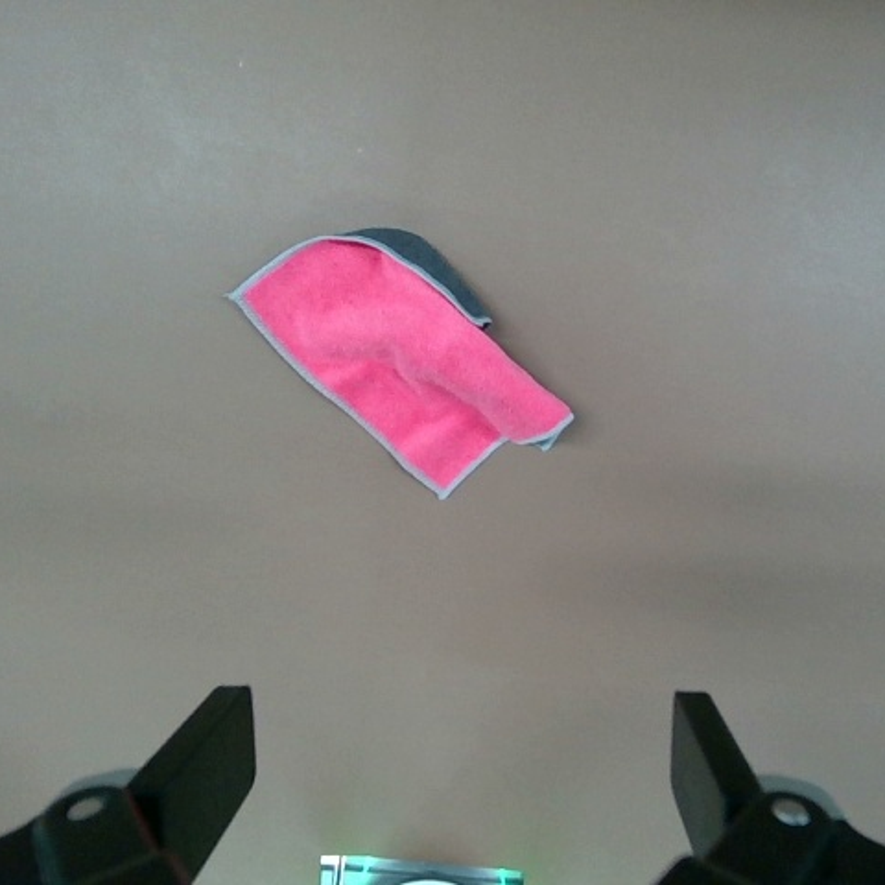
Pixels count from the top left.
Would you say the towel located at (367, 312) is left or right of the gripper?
left
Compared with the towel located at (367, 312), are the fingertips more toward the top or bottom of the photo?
bottom
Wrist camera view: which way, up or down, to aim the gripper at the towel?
up
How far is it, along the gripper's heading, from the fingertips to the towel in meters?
0.411 m
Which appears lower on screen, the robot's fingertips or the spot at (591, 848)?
the spot at (591, 848)
